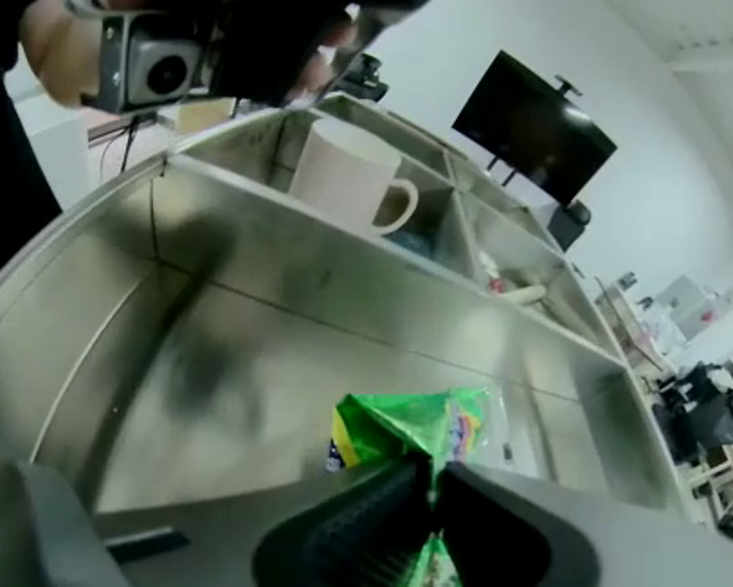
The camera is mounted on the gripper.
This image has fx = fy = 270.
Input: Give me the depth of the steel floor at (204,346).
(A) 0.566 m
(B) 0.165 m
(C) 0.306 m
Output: B
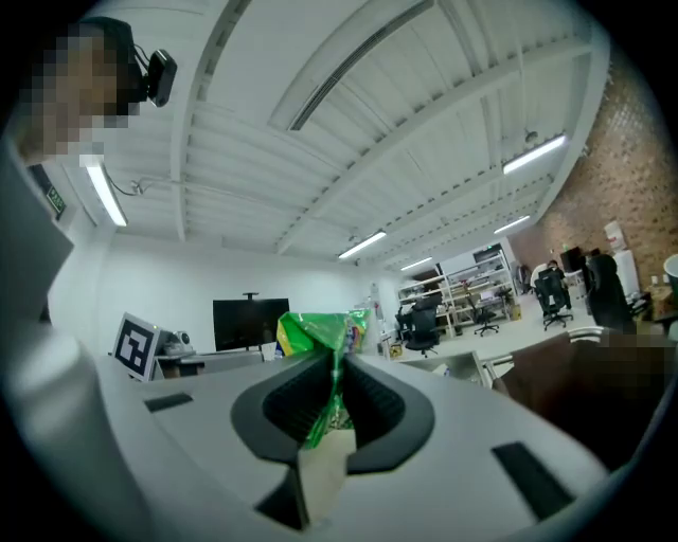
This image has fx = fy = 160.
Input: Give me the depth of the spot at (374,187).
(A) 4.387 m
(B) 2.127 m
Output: B
